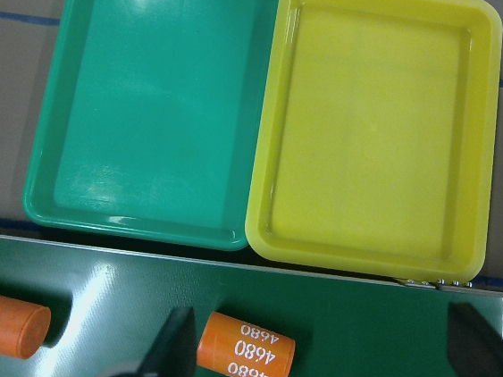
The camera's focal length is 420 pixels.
[request] How should I move — left/right, up/down — so the gripper aims at the green tray at (146,144)? [centimeters] Round it. Count right and up as positive.
[reply] (-17, 5)
[request] What's the horizontal offset of the orange cylinder at (24,321) from the tool tip in this view? [centimeters] Round it. Count right as positive.
[reply] -24
[request] In the wrist camera, up or down from the end effector centerline, how far is the yellow tray at (376,146)? [centimeters] Round it. Positive means up.
[reply] 4
[request] Measured only along the gripper's pointing direction, how far away from the fingertips is the orange cylinder at (24,321)? [centimeters] Round it.
[reply] 19
